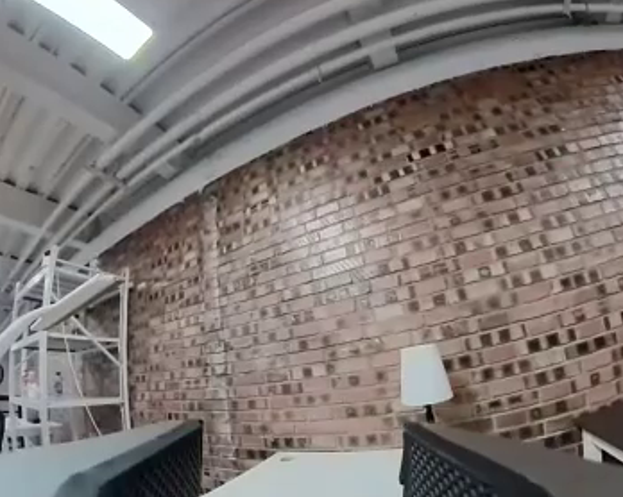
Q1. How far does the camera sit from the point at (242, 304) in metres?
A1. Approx. 1.34 m.

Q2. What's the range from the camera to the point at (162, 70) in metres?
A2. Approx. 1.52 m.

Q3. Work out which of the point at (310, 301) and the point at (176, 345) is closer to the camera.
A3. The point at (310, 301).

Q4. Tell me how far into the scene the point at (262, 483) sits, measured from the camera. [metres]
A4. Approx. 0.68 m.

